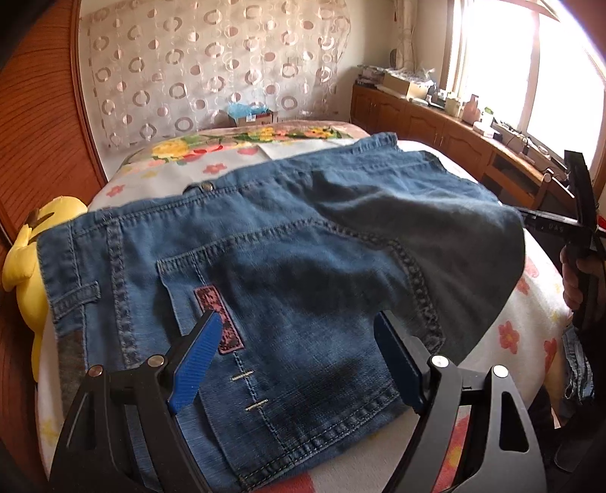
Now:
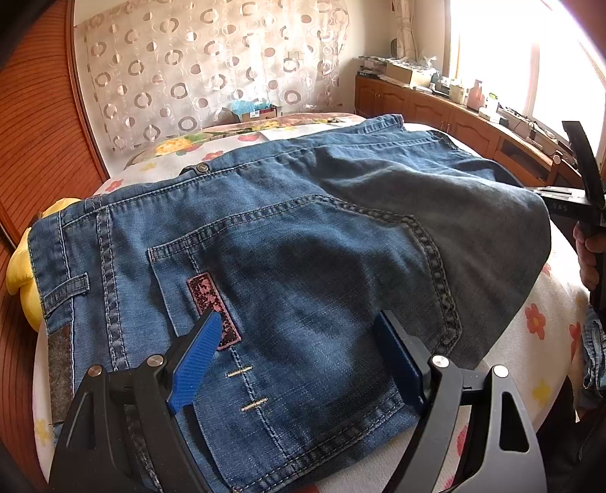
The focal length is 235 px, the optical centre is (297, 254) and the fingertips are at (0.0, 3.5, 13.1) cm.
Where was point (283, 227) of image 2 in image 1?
[282, 248]
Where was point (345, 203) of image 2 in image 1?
[338, 227]
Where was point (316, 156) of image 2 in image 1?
[313, 179]
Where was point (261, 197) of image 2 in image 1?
[262, 218]
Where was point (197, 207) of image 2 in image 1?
[203, 225]
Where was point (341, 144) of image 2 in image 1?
[336, 166]
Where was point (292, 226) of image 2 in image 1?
[290, 247]
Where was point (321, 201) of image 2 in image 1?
[316, 224]
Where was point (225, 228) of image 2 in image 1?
[230, 247]
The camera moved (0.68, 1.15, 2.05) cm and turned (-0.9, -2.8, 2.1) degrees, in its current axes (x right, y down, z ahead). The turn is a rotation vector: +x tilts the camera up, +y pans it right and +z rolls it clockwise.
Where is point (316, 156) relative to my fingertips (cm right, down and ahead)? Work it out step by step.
In image 1: (313, 179)
Lens distortion: too large to triangulate
Depth ≈ 20.0 cm
Right of the camera ≈ 1.8 cm
Down from the camera ≈ -8.9 cm
From the fingertips = (right, down, depth) - fingertips = (1.8, -8.9, 20.0) - (0.0, 3.5, 13.1) = (1.8, -12.4, 6.9) cm
Between the fingers? no
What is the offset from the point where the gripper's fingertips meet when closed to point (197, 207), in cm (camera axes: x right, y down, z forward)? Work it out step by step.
In image 1: (203, 225)
Lens distortion: too large to triangulate
Depth ≈ 14.7 cm
Right of the camera ≈ -6.8 cm
Down from the camera ≈ -3.2 cm
From the fingertips = (right, down, depth) - fingertips = (-6.8, -3.2, 14.7) - (0.0, 3.5, 13.1) = (-6.8, -6.7, 1.6) cm
Between the fingers? no
